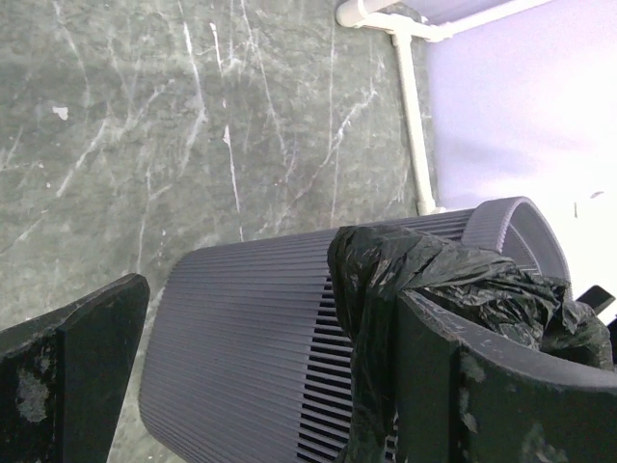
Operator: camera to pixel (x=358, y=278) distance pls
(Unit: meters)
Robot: 0.156m
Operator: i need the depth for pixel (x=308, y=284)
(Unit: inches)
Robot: 11.0in
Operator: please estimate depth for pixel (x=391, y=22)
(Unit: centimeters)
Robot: 74.9cm
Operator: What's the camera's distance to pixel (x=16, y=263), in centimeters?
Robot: 29.5cm
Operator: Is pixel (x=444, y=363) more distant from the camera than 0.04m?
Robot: yes
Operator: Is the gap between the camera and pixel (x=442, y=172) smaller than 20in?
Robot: no
